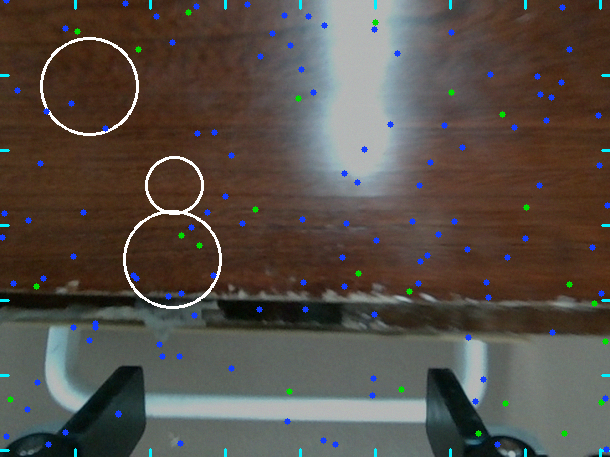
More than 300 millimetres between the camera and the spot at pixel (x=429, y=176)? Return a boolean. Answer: false
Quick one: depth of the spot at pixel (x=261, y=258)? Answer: 133 millimetres
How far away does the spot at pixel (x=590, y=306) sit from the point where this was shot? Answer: 139 millimetres
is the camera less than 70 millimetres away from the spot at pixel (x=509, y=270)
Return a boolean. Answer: false
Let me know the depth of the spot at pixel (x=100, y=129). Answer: 139 millimetres
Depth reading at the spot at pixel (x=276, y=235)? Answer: 135 millimetres
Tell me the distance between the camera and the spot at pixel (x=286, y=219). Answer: 136 millimetres
